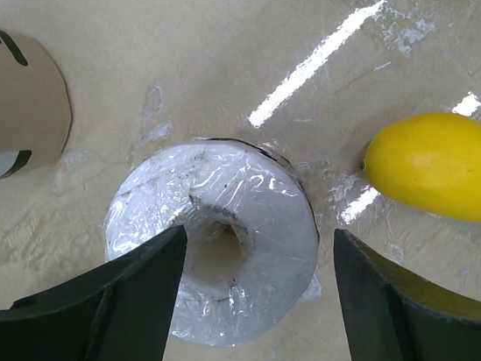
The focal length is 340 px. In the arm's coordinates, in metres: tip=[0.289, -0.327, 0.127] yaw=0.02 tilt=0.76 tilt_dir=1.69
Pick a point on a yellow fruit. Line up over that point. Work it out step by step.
Yellow fruit: pixel (442, 163)
Going straight down, the gripper lands at: (259, 232)
Error right in the image ≈ 0.099 m
Error up in the image ≈ 0.030 m
Image right, in the arm's axes = (cos(yaw), sin(yaw)) = (cos(0.02), sin(0.02)) = (1.000, 0.020)
Image up, in the arm's axes = (-sin(yaw), cos(yaw)) = (-0.020, 1.000)
Move = error right · image right + error up · image up = 0.099 · (1.000, 0.020) + 0.030 · (-0.020, 1.000) = (0.098, 0.032) m
Target = tip + move = (0.289, -0.327) + (0.098, 0.032) = (0.387, -0.295) m
Distance to move = √(0.098² + 0.032²) = 0.103 m
Lined up already (within 0.02 m)? 0.103 ≥ 0.02, so no
